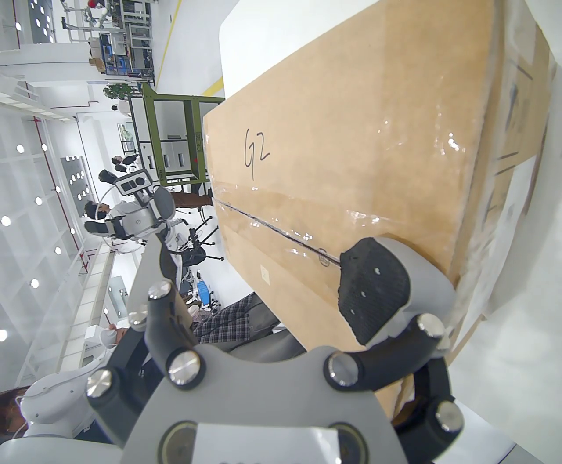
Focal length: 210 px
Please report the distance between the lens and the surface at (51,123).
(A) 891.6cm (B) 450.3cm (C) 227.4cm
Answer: B
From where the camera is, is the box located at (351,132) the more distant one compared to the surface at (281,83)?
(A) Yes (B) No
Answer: B
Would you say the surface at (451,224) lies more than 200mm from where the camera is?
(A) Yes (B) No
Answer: B
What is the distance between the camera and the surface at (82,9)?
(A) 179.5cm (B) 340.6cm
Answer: B
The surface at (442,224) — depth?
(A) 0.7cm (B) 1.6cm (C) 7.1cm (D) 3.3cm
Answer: C
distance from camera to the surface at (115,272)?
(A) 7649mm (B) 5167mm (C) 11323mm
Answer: B
